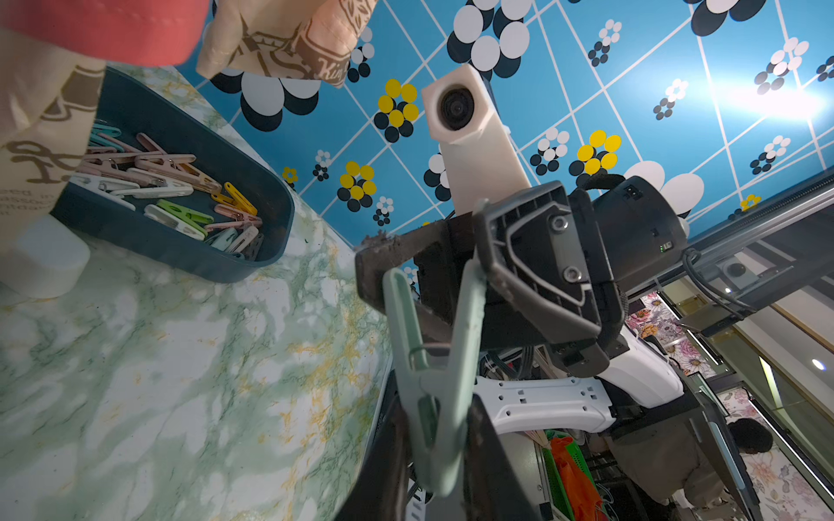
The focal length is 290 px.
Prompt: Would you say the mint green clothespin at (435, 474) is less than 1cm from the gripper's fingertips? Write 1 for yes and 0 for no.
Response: 0

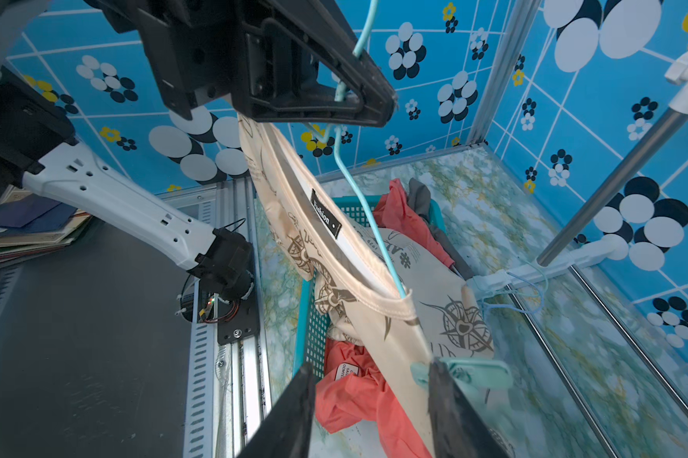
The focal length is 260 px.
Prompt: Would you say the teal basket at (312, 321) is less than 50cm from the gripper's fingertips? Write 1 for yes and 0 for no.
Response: 1

